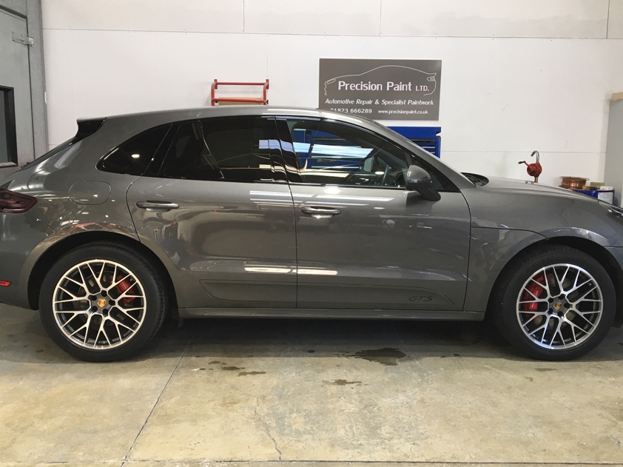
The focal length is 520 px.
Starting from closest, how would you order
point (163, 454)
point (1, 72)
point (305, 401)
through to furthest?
1. point (163, 454)
2. point (305, 401)
3. point (1, 72)

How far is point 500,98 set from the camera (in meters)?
5.77

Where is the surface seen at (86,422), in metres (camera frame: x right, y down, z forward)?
(-1.18, 0.99, 2.75)

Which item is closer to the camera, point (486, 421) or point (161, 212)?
point (486, 421)

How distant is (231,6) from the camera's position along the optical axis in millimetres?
5609

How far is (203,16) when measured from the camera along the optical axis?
5.61m

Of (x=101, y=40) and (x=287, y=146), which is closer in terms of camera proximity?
(x=287, y=146)

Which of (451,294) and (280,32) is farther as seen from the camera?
(280,32)

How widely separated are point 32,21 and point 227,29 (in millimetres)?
2001

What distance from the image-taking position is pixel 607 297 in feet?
11.1

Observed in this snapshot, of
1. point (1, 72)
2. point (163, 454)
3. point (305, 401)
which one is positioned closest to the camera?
point (163, 454)

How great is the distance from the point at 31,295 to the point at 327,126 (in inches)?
89.0

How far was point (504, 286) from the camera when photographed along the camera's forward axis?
11.2ft

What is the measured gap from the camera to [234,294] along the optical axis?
3.43 m

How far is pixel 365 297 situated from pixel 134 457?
1.64 m

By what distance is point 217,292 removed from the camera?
3.42m

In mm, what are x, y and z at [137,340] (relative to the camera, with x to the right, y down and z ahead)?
(-1137, 699, 3427)

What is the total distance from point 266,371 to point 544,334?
6.06 feet

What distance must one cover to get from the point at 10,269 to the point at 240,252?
1.49m

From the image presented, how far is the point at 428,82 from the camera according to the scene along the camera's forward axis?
573 cm

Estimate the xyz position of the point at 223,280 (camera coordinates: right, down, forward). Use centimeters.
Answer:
(-57, 31, 339)

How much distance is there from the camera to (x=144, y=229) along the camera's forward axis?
332 centimetres

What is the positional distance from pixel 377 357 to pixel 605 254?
1670 millimetres
